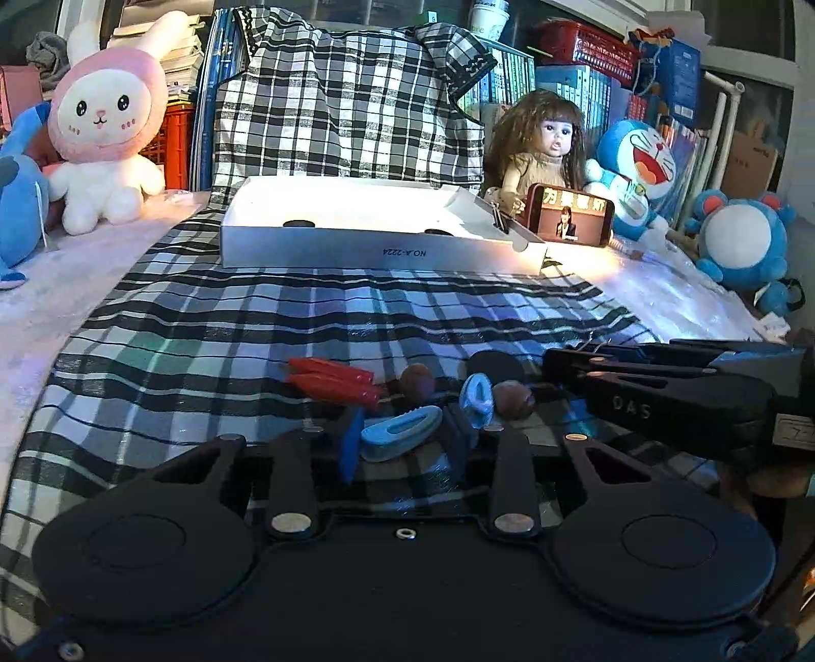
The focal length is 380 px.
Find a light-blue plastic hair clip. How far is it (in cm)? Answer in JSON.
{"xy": [402, 435], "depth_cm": 15.3}
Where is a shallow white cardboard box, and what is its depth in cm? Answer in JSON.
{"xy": [377, 250], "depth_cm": 30.8}
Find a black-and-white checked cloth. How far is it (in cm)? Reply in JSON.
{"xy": [305, 326], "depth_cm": 23.2}
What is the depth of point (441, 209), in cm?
52.1
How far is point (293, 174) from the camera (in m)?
0.471
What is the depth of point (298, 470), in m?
0.077
